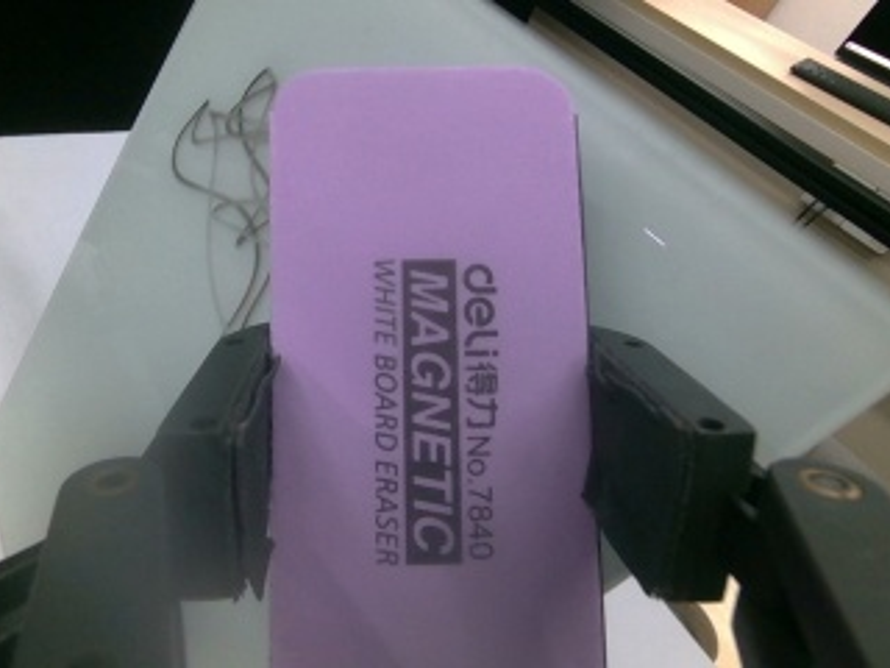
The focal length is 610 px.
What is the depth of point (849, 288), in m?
0.092
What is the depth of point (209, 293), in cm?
18.8
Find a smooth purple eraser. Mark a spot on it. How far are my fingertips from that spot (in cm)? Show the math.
Where the fingertips would meet: pixel (419, 368), depth ≈ 11.2 cm
Smooth purple eraser: pixel (435, 535), depth ≈ 8.3 cm
Ahead = object depth - fingertip depth = 8.3 - 11.2 = -2.9 cm
Right of the fingertips ≈ 0.0 cm
Down from the fingertips ≈ 2.1 cm
Total distance = sqrt(ahead^2 + right^2 + down^2) = sqrt((-2.9)^2 + 0.0^2 + 2.1^2) = 3.6 cm
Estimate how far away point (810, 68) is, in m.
1.334
